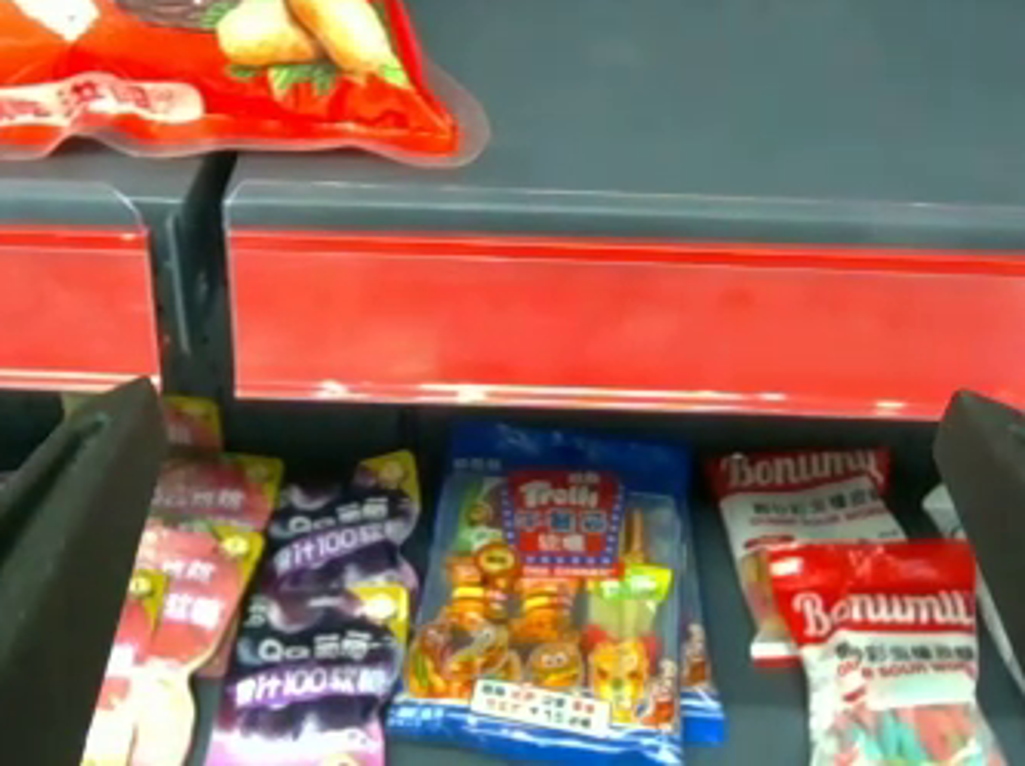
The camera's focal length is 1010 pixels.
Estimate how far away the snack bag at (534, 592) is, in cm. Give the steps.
True span ≈ 12.2 cm
Opposite edges: (432, 575), (678, 616)
Span in pixels = √((678 - 432)² + (616 - 575)²) = 249 px
Distance from the camera = focal length × true span / span in pixels = 1010 × 12.2 / 249 = 49.5 cm
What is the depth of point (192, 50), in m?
0.243
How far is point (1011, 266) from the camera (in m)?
0.235
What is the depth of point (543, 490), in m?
0.535
